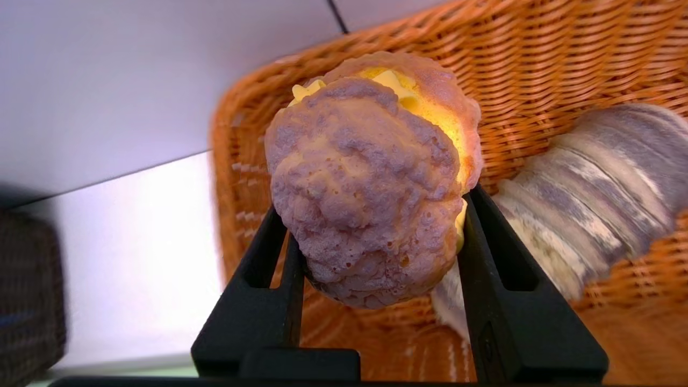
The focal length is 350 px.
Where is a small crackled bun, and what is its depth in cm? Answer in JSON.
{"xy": [364, 165], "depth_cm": 8.9}
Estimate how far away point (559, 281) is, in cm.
15.9
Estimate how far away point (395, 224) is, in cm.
9.1
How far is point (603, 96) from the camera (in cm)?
19.3
